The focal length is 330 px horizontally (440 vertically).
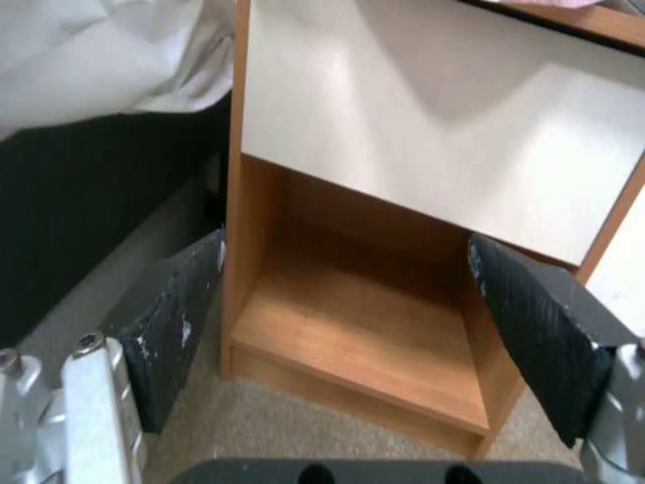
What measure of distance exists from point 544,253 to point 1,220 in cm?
45.8

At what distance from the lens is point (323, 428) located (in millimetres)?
470

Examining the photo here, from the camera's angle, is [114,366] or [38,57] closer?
[114,366]

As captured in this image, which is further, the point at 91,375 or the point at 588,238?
the point at 588,238

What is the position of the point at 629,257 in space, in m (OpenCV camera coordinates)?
(0.602, 0.026, 0.640)

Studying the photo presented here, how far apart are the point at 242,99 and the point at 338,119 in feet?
0.32

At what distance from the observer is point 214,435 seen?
42.9cm

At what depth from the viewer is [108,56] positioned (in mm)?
232

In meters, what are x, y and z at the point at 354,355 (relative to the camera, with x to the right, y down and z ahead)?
(0.045, 0.127, 0.479)

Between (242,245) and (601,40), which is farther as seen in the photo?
(242,245)

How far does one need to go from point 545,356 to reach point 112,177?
1.186ft

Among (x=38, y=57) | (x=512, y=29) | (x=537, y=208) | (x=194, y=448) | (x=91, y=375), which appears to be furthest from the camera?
(x=194, y=448)

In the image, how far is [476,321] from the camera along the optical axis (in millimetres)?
543

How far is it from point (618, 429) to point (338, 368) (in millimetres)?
405

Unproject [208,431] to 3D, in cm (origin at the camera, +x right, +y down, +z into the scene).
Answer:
(-15.2, 19.1, 43.1)

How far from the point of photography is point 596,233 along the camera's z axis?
12.47 inches

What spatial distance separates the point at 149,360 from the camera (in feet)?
0.26

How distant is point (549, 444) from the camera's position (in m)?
0.55

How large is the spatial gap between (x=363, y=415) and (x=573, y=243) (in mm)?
315

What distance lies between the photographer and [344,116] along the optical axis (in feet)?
1.00

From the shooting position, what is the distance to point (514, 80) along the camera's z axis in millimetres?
274

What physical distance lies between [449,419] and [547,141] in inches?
11.63

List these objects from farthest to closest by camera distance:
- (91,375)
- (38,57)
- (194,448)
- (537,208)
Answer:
(194,448), (537,208), (38,57), (91,375)
